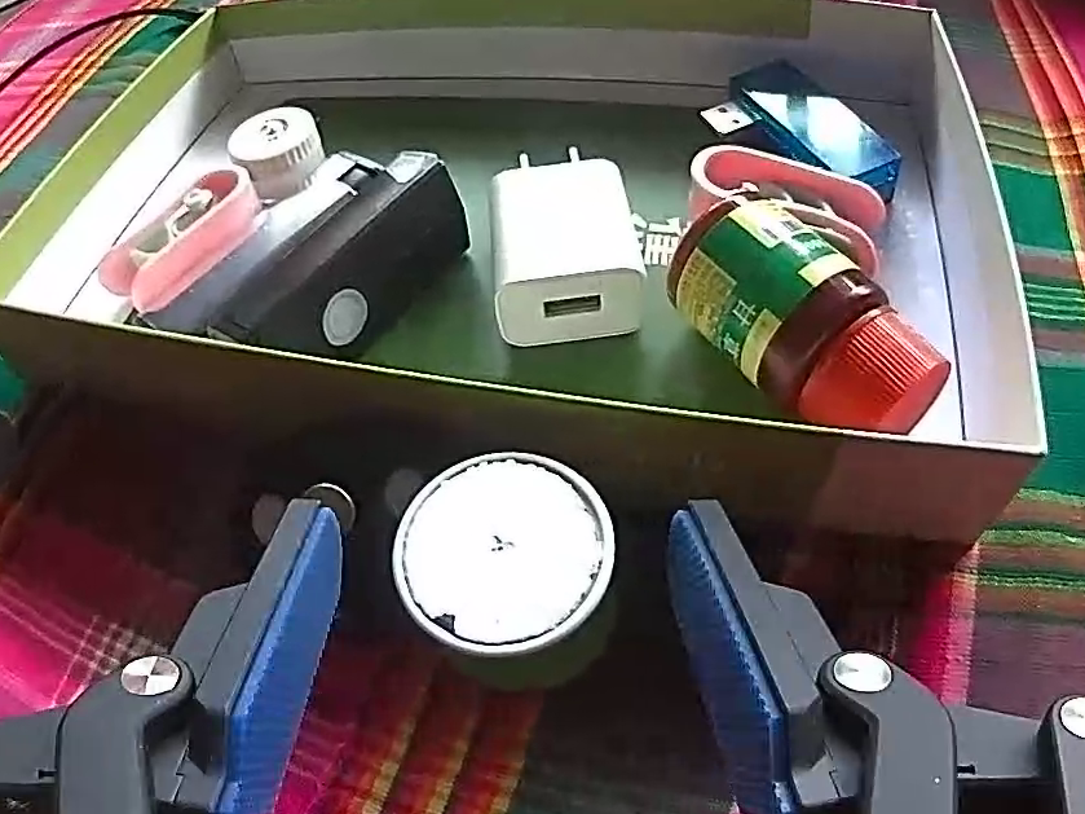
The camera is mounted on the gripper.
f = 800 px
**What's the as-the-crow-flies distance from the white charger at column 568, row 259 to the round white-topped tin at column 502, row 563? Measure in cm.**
around 7.2 cm

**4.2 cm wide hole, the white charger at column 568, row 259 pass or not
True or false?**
true

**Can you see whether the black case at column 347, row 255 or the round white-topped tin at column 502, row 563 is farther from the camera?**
the black case

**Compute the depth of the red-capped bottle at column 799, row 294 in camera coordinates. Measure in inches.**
around 5.5 in

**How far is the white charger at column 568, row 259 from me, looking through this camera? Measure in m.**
around 0.167 m

